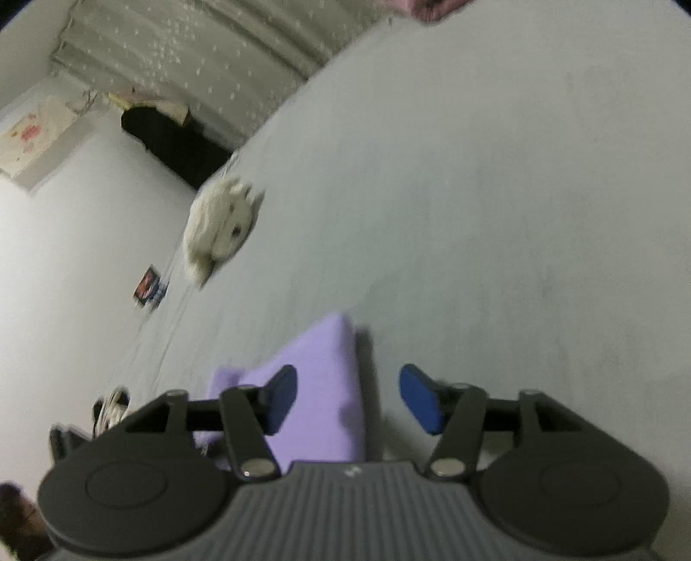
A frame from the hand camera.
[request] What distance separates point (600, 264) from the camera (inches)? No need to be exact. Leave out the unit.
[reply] 5
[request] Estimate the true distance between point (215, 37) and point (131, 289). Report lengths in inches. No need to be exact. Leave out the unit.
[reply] 79
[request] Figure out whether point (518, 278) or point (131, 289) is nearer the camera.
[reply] point (518, 278)
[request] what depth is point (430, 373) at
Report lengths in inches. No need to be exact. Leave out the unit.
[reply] 7
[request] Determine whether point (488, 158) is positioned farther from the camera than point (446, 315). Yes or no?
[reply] yes
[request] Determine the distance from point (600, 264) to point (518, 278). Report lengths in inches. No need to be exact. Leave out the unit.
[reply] 2
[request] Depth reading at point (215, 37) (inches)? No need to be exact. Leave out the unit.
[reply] 68
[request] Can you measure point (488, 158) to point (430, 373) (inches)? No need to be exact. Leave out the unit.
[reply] 6
